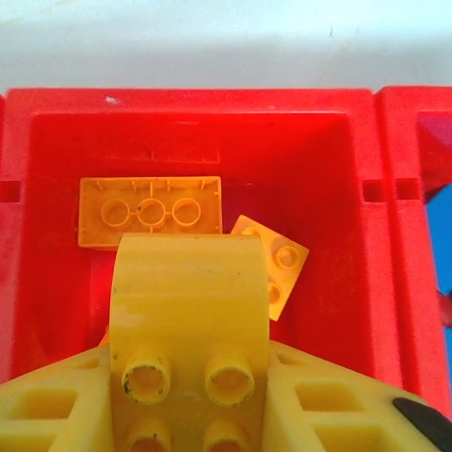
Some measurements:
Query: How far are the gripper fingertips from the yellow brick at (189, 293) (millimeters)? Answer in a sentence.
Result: The distance from the fingertips to the yellow brick at (189, 293) is 29 mm.
